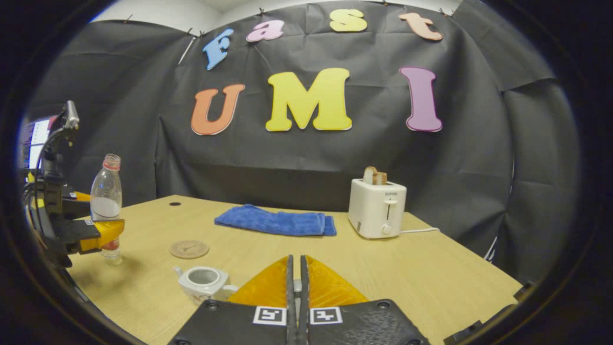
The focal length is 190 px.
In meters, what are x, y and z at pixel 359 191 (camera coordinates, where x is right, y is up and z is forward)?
(0.159, -0.062, 0.558)

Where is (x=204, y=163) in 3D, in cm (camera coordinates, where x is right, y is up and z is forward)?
(-48.6, 5.7, 84.4)

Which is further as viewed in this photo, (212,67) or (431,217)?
(212,67)

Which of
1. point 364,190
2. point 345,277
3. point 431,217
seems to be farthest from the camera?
point 431,217

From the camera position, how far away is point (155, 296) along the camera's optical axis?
16.3 cm

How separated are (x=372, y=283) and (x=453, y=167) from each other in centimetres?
61.2

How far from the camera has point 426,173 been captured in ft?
2.11

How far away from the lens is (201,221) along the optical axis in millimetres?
542

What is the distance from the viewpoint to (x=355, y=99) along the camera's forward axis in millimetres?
697

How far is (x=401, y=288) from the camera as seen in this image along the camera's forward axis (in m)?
0.25

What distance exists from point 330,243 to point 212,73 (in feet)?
3.49

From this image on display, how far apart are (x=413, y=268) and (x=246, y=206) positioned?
23.44 inches

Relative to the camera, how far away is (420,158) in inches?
25.43

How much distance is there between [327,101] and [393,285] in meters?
0.72

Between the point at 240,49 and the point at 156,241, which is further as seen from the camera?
the point at 240,49

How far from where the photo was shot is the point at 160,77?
0.77 m

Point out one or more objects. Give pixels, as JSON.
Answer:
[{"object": "teapot", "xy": [204, 282]}]

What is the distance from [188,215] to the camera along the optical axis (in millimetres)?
582
